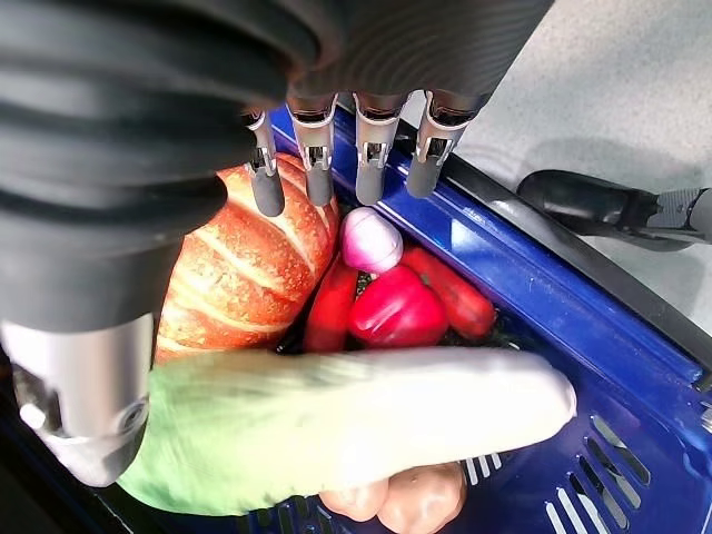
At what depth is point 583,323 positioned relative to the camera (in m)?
0.169

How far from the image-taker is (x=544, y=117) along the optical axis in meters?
0.496

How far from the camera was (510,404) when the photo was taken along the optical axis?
0.233 metres

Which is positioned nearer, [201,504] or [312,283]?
[201,504]

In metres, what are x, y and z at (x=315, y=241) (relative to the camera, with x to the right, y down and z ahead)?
(-0.018, -0.032, 0.270)

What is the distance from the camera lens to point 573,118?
490 millimetres

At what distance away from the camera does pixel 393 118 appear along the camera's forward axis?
0.406 feet

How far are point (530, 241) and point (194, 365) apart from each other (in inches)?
8.17

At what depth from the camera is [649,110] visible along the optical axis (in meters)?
0.472

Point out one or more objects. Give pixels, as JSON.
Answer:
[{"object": "small pinkish onion", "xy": [369, 238]}]

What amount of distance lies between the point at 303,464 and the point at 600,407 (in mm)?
206

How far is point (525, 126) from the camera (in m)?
0.502

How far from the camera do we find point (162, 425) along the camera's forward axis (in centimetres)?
19.6

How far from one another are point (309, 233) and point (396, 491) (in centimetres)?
24.1

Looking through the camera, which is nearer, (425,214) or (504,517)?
(425,214)

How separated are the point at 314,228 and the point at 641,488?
263 millimetres

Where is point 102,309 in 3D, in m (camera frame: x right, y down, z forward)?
(-0.034, 0.004, 0.051)

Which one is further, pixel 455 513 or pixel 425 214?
pixel 455 513
